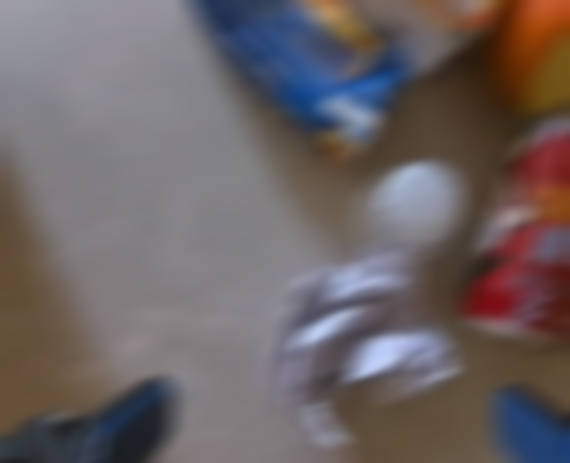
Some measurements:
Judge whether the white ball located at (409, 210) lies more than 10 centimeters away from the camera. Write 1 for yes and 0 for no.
1
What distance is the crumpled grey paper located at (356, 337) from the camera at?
Judging by eye, the crumpled grey paper located at (356, 337) is 23.4 centimeters from the camera.
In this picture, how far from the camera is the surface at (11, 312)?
In camera coordinates, the surface at (11, 312) has a depth of 25.8 centimeters.
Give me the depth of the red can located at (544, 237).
The depth at the red can located at (544, 237) is 21.2 centimeters.
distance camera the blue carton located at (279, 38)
The camera is separated from the blue carton located at (279, 38) by 23.6 centimeters.
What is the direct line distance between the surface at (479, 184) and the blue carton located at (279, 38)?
The straight-line distance between the surface at (479, 184) and the blue carton located at (279, 38) is 11.1 centimeters.
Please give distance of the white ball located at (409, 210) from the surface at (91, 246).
The straight-line distance between the white ball located at (409, 210) and the surface at (91, 246) is 14.8 centimeters.
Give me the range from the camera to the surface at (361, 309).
Judging by eye, the surface at (361, 309) is 23.3 centimeters from the camera.
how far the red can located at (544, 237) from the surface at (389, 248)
The vector from the red can located at (544, 237) to the surface at (389, 248) has a length of 6.5 centimeters.
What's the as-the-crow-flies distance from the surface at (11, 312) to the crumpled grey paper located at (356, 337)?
The actual distance between the surface at (11, 312) and the crumpled grey paper located at (356, 337) is close to 16.8 centimeters.
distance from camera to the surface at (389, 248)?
From where the picture was taken, the surface at (389, 248) is about 23.7 centimeters away.
